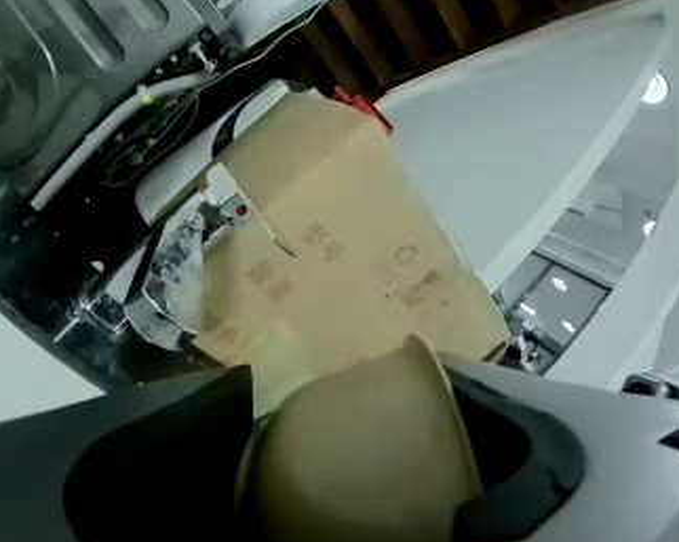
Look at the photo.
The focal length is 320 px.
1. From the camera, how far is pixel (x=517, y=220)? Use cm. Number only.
80.0
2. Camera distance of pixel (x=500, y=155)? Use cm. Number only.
98.9
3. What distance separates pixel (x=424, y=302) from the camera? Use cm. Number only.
45.8
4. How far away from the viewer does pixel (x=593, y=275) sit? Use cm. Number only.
423.1
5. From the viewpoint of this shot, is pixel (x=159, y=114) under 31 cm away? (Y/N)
N
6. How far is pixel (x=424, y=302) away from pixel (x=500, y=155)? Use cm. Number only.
81.7
